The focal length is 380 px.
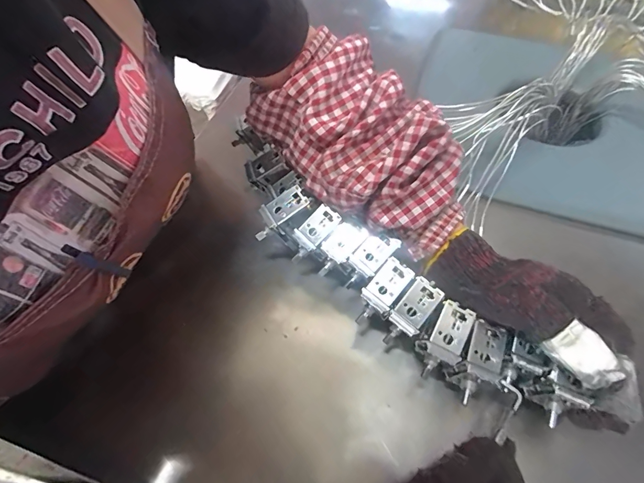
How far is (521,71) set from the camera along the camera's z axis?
55.7 centimetres

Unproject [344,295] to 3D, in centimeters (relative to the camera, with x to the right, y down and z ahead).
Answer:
(2.1, 4.8, 33.7)

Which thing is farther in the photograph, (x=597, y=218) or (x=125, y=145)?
(x=597, y=218)

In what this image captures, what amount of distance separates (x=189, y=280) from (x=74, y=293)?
0.692 ft

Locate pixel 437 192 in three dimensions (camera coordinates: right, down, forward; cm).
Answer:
(8.4, -3.6, 27.1)

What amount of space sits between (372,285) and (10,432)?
28.1cm

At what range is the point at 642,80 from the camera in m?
0.409

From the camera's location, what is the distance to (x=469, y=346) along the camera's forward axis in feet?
0.816

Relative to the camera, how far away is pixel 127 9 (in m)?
0.206

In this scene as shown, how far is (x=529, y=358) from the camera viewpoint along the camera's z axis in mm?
247

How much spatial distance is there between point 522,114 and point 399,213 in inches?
8.63

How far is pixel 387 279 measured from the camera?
0.920 ft

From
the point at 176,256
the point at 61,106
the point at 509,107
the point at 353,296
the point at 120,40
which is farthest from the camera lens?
the point at 176,256

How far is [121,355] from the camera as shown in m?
0.356

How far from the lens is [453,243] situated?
0.278 m

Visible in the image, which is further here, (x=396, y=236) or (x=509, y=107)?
(x=509, y=107)

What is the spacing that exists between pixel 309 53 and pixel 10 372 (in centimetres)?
28.1

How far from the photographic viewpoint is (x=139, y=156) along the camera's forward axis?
0.715 ft

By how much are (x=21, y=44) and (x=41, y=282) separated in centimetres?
11.4

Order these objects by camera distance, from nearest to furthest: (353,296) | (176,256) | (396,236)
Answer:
(396,236) < (353,296) < (176,256)

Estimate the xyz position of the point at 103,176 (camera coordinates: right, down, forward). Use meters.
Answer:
(-0.122, -0.036, 0.214)

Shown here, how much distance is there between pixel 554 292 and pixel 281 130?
236 mm

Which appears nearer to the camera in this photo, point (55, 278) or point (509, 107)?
point (55, 278)
